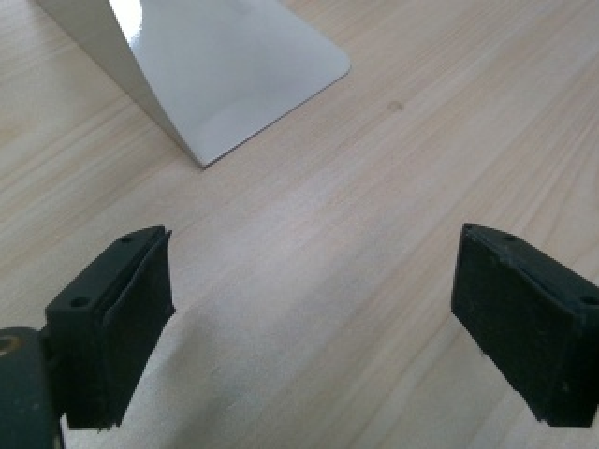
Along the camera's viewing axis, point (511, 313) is 7.9 cm out.
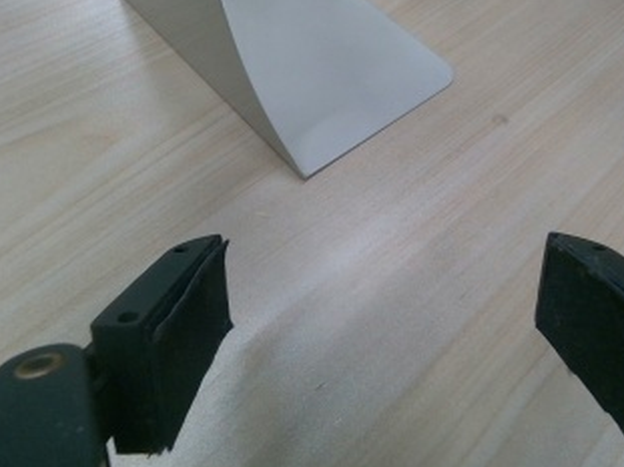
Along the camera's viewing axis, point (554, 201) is 15.0 cm out.
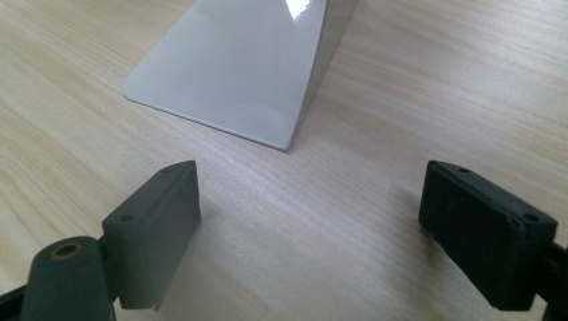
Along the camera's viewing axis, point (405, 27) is 15.4 cm out.
